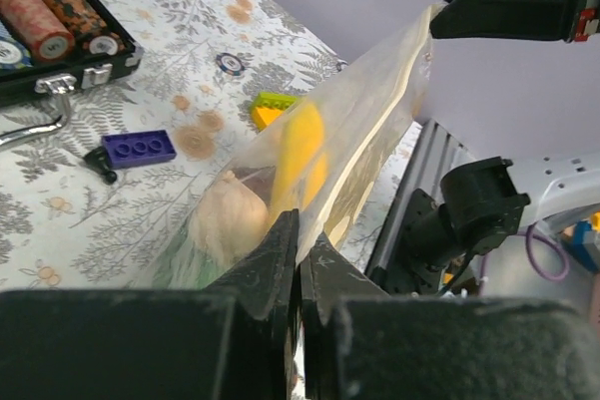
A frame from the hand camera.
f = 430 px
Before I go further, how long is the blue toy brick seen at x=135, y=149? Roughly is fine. 6 cm.
